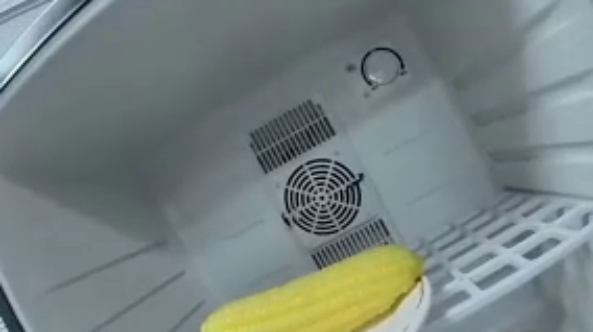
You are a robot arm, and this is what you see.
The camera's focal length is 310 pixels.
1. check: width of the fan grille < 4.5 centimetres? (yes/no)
No
